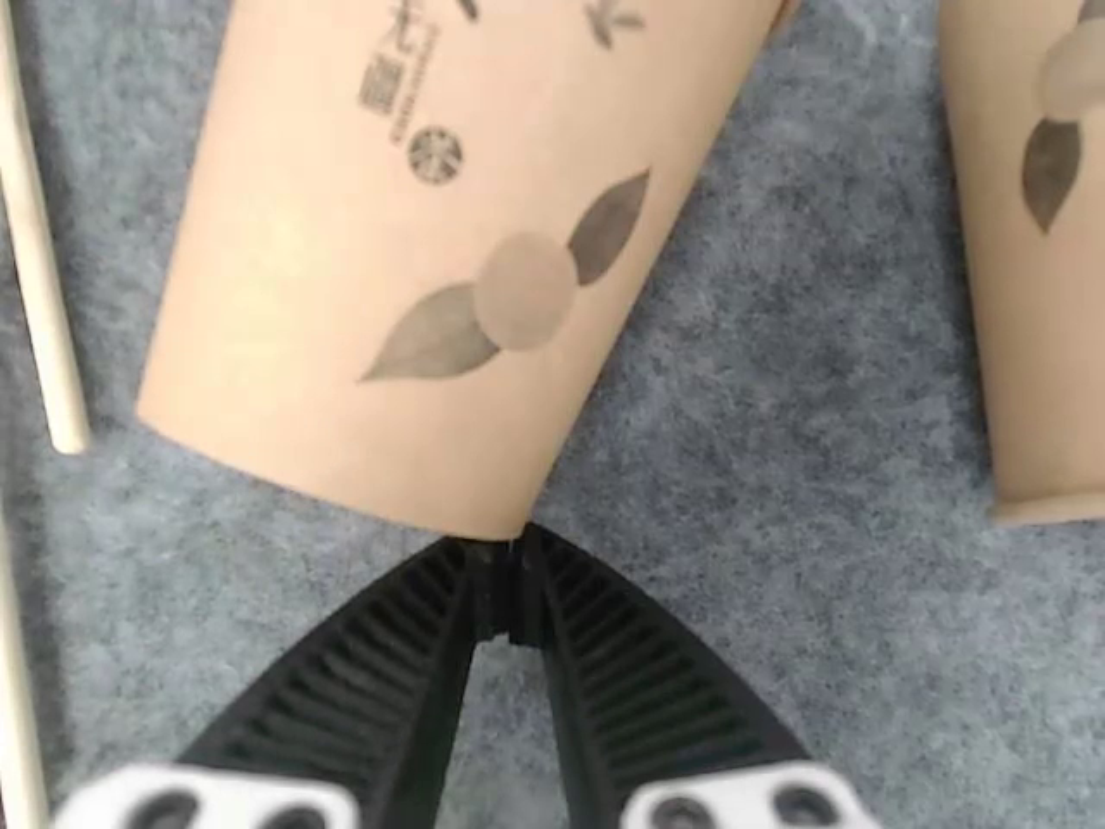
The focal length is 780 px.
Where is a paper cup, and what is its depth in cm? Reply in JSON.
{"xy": [442, 185], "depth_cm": 8.4}
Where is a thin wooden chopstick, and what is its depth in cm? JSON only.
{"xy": [37, 263], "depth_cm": 13.1}
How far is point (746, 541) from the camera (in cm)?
14.0
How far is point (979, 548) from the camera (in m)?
0.143
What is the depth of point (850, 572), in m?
0.141
